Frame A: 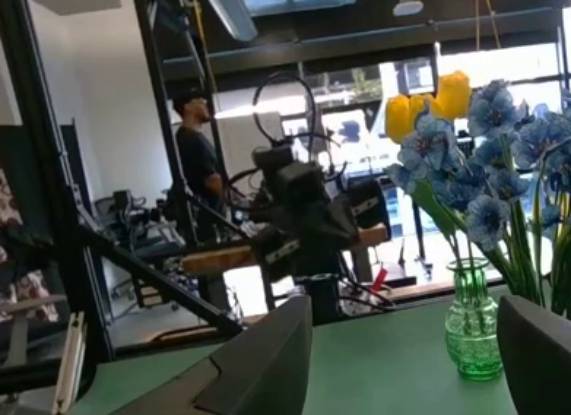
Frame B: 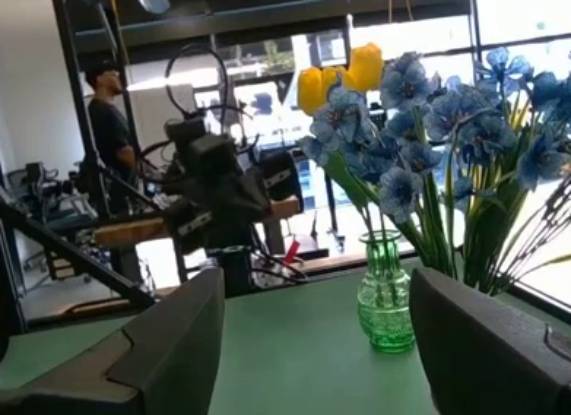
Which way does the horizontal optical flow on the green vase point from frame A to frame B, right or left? Left
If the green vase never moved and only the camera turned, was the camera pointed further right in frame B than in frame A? Yes
